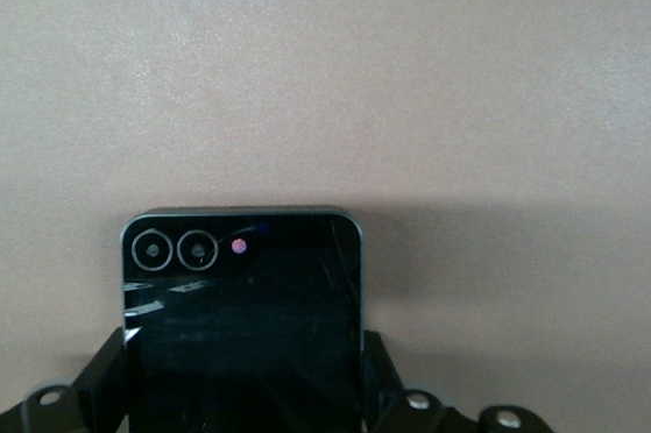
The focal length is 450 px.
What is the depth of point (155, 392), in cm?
13.6
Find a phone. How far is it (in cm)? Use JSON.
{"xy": [243, 325], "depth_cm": 13.4}
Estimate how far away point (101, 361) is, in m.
0.129
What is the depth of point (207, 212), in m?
0.132
